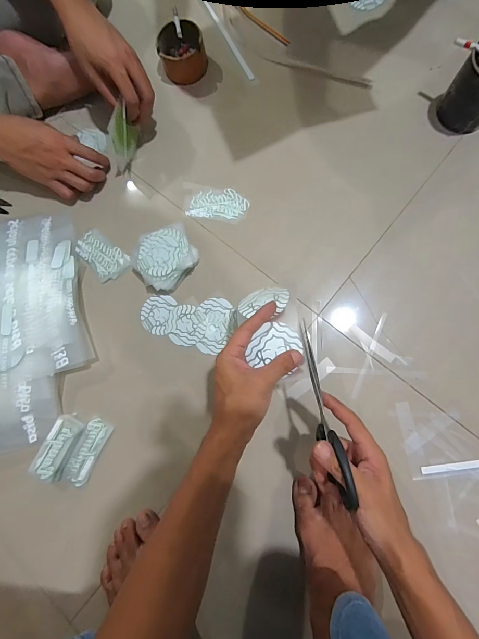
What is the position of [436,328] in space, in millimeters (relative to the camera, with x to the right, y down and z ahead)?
(302, 14, 467)

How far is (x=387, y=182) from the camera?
506 mm

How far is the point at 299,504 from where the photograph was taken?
1.448 feet

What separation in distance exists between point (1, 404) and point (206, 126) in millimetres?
584

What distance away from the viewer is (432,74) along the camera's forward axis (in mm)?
524

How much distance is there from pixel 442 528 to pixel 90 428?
54.2 centimetres

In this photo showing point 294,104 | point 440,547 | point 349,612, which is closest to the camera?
point 349,612

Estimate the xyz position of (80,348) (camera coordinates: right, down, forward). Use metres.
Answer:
(-0.250, 0.046, 0.487)

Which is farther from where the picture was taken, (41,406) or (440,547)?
(41,406)

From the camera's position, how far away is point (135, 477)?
0.481 meters

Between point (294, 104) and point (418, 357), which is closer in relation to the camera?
point (418, 357)

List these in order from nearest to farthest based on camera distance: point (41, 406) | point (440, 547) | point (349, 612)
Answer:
point (349, 612) → point (440, 547) → point (41, 406)

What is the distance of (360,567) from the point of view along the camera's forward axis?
1.337ft

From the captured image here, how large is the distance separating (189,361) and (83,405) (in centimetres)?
19.2

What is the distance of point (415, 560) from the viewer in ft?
0.968

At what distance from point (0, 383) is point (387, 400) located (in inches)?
23.35

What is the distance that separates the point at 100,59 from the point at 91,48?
1.5 cm

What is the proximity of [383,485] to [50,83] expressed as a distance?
79.5 cm

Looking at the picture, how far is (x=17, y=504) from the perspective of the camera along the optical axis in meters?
0.510

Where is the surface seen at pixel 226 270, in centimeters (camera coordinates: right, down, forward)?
(-2.1, -8.4, 52.1)

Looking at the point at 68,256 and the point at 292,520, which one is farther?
the point at 68,256

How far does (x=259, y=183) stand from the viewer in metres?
0.537

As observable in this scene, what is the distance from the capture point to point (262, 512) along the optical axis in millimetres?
459
